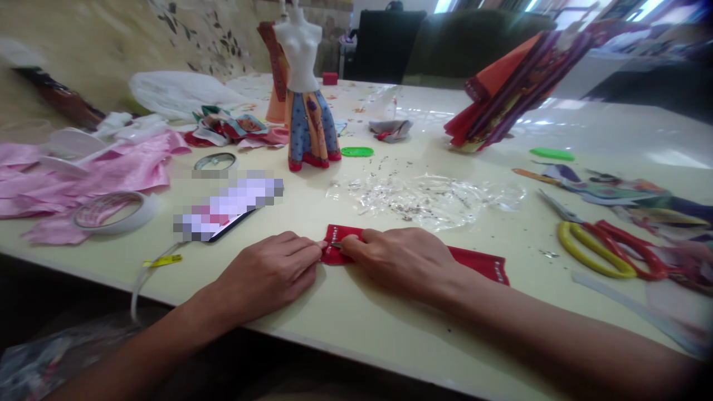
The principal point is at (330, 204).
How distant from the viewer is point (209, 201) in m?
0.27

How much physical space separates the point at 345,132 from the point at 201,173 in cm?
37.6

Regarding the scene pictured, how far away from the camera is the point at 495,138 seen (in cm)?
37.9

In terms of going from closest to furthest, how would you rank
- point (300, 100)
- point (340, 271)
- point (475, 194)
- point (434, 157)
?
point (340, 271) < point (300, 100) < point (475, 194) < point (434, 157)

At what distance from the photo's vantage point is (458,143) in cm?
41.7

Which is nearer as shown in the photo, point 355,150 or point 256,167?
point 256,167

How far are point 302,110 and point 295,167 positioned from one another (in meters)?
0.13

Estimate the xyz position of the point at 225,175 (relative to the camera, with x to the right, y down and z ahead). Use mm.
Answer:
(-221, -81, 367)

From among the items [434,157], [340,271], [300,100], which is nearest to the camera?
[340,271]

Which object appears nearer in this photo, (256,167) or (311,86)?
(311,86)

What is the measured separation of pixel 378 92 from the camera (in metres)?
0.74

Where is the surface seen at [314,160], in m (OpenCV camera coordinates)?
(-0.031, -0.119, 0.359)

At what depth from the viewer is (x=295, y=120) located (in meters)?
0.28

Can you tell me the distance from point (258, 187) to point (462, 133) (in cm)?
47.4

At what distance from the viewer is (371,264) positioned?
166mm

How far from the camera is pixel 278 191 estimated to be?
31.2 cm

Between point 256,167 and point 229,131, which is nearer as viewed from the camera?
point 256,167

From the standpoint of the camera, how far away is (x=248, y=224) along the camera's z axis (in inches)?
10.52

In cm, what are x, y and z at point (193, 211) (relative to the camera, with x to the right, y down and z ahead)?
(-20.7, 1.5, 26.3)

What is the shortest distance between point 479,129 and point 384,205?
328 millimetres

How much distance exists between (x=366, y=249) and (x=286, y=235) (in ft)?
0.31

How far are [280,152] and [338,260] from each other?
344mm

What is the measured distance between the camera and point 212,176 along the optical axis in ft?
1.18
